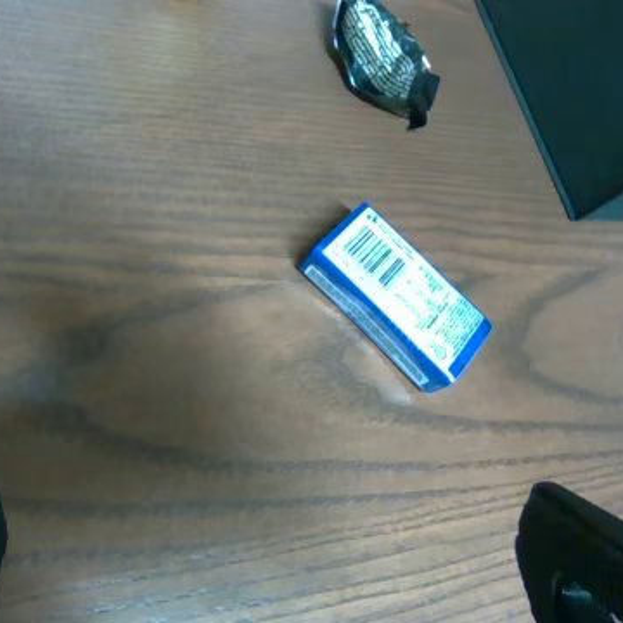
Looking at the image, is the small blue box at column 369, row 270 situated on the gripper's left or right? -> right
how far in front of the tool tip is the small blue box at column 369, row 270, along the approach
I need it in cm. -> 13.9 centimeters
